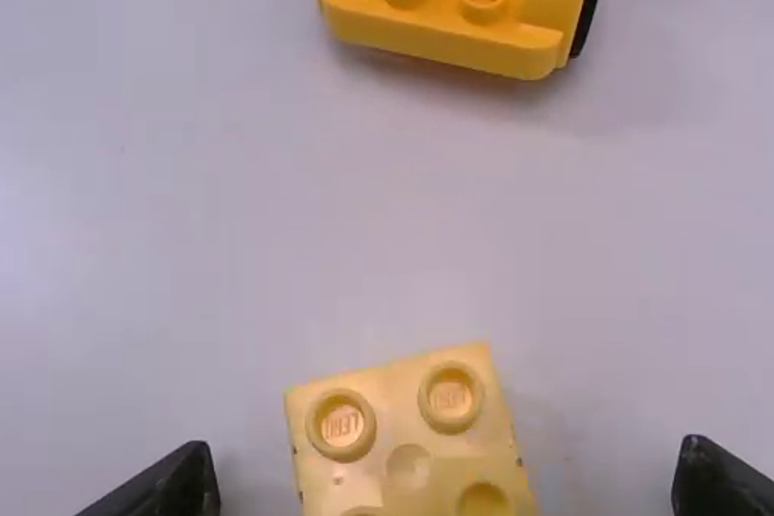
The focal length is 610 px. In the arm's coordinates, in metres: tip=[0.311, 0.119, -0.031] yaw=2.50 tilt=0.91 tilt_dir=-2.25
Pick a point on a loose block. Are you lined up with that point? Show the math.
Loose block: at (423, 490)
Where the gripper would land if it went straight down: (447, 473)
Offset right in the picture ≈ -0.004 m
Offset up in the picture ≈ -0.003 m
Picture right, in the arm's axes = (cos(yaw), sin(yaw)) = (cos(2.50), sin(2.50)) = (-0.801, 0.598)
Picture up, in the arm's axes = (-sin(yaw), cos(yaw)) = (-0.598, -0.801)
Move = offset right × picture right + offset up × picture up = -0.004 × (-0.801, 0.598) + (-0.003) × (-0.598, -0.801) = (0.005, 0.000) m
Target = tip + move = (0.311, 0.119) + (0.005, 0.000) = (0.316, 0.119) m
Distance to move = √(0.005² + 0.000²) = 0.005 m
Lined up (within 0.02 m)? 0.005 < 0.02, so yes
